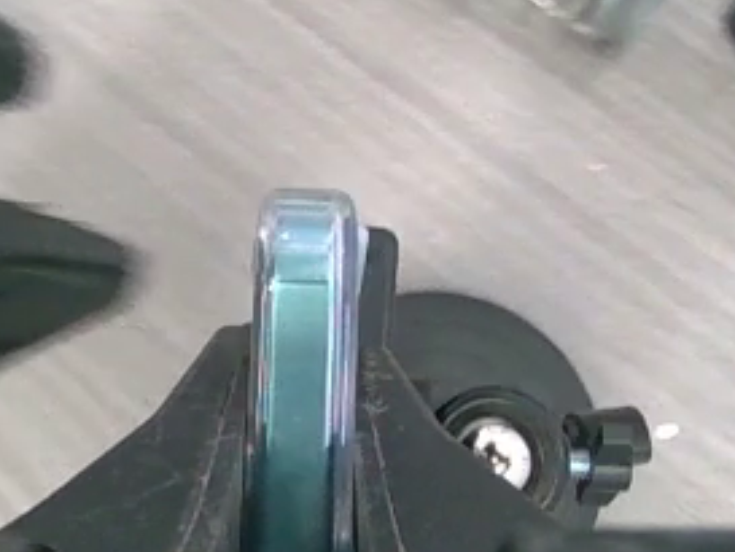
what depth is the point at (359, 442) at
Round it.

10 centimetres

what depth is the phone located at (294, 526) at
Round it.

11 centimetres

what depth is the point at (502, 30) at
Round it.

39 centimetres

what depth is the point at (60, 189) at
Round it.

38 centimetres

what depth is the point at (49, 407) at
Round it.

36 centimetres

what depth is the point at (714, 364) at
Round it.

37 centimetres

